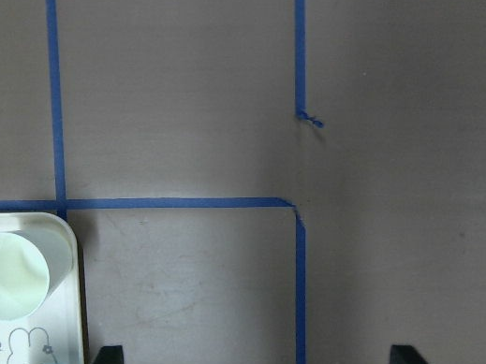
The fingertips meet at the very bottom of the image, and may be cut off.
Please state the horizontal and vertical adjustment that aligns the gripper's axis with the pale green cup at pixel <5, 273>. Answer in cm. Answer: 24.0 left; 5.1 down
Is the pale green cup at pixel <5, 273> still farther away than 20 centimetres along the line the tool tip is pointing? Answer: yes
